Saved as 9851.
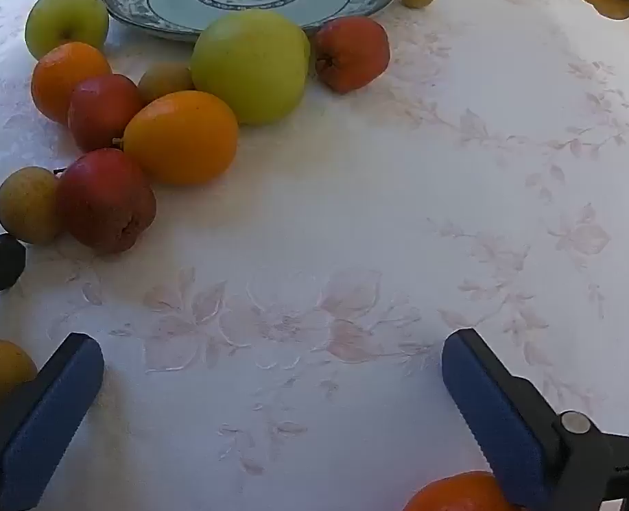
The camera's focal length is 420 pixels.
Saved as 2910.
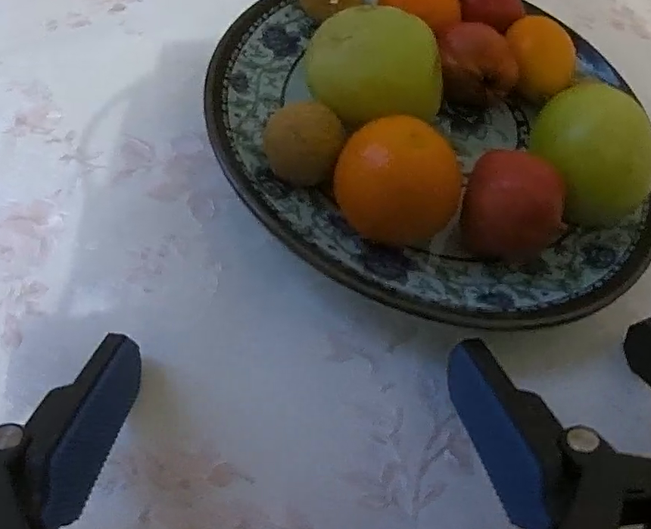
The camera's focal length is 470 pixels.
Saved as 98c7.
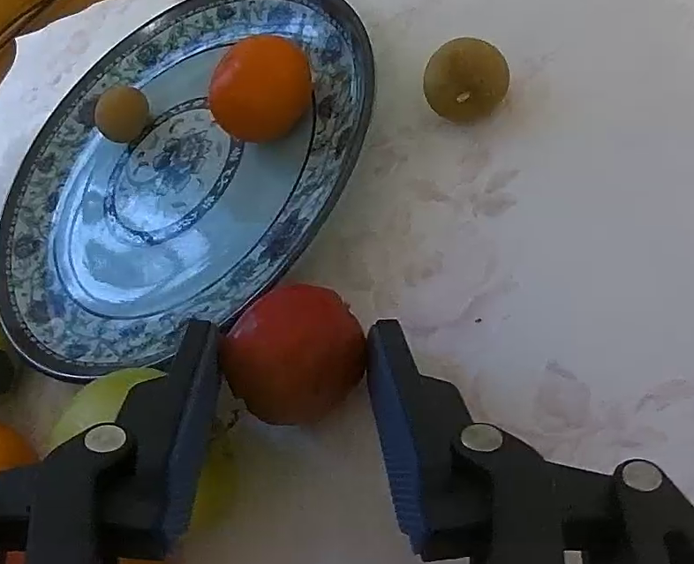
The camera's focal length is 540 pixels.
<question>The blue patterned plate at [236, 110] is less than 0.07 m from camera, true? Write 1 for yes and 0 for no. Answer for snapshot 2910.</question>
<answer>0</answer>
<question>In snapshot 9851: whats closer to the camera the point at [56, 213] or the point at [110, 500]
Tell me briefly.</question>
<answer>The point at [110, 500].</answer>
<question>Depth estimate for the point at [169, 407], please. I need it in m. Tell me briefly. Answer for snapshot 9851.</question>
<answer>That's 0.107 m.</answer>
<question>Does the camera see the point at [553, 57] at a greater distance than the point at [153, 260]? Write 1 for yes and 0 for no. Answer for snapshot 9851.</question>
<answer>1</answer>
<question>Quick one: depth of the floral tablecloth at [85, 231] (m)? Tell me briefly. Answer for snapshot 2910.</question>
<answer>I'd estimate 0.135 m.</answer>
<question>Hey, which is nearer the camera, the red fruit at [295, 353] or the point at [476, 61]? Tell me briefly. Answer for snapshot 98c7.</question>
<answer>I'd say the red fruit at [295, 353].</answer>
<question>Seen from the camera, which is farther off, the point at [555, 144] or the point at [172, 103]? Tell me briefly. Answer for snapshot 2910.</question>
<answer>The point at [172, 103], by depth.</answer>
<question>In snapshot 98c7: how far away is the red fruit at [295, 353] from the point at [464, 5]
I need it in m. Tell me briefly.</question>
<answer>About 0.138 m apart.</answer>
